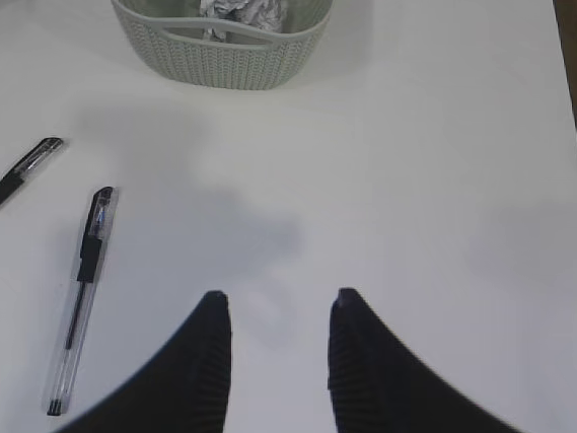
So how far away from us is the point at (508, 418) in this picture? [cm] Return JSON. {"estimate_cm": 34.8}
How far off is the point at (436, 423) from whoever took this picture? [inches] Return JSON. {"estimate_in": 2.7}
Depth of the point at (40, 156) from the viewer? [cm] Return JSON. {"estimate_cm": 35.3}
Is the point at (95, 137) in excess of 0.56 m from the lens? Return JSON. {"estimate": false}
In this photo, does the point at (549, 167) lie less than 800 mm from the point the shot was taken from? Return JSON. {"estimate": true}
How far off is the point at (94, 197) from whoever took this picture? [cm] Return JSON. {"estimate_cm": 35.0}
